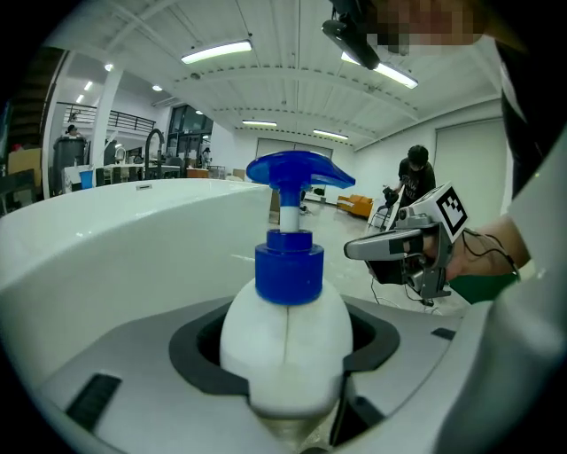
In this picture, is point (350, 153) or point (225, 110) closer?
point (225, 110)

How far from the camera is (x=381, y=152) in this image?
138.86 inches

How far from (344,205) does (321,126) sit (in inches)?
114.94

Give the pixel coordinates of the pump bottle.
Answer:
[286, 337]

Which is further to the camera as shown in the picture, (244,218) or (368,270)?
(368,270)

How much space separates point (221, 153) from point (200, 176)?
290.6 cm

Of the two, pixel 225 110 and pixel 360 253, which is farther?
pixel 225 110

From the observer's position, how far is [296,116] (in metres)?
3.636

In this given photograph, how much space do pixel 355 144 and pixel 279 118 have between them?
3.514m

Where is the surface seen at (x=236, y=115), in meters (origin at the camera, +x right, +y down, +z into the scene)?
(-1.800, -4.093, 3.862)

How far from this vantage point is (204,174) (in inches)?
147.93

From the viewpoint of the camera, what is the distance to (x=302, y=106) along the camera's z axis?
307.1cm

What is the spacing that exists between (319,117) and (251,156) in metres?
3.432

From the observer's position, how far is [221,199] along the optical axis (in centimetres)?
28.9

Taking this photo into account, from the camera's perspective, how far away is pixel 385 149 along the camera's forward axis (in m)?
3.294

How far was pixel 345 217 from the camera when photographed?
3.745m

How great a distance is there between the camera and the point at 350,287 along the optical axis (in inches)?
35.02

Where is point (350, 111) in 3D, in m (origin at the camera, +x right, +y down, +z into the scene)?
(1.758, -3.192, 2.752)
